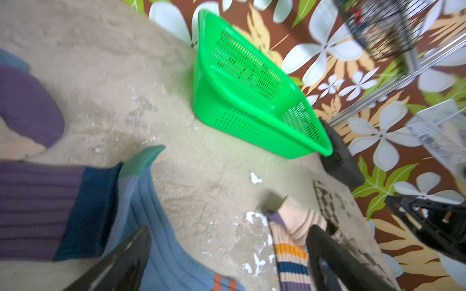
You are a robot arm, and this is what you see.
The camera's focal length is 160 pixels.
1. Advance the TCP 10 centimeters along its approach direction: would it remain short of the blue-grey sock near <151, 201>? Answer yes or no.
No.
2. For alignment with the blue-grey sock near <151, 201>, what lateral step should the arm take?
8.5 centimeters to the left.
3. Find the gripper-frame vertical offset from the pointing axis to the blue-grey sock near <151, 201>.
4.3 centimeters down.
